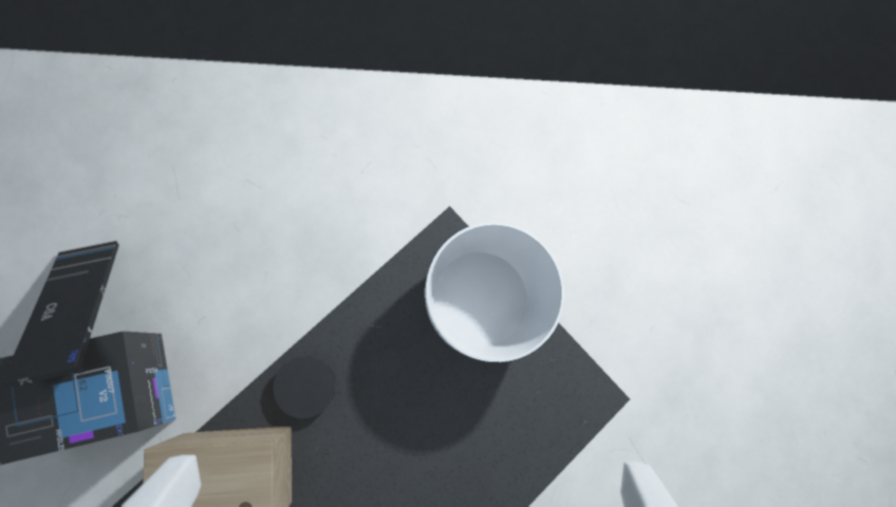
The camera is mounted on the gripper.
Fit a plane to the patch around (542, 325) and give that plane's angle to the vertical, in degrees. 4 degrees
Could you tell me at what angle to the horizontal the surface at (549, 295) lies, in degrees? 86 degrees
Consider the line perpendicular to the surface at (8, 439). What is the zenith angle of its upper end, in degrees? 0 degrees
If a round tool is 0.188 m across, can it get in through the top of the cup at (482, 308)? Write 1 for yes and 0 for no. 0
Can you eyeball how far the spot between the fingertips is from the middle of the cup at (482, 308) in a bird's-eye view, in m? 0.091 m
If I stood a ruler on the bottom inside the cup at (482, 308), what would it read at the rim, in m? 0.070 m
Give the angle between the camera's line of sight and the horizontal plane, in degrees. 79 degrees
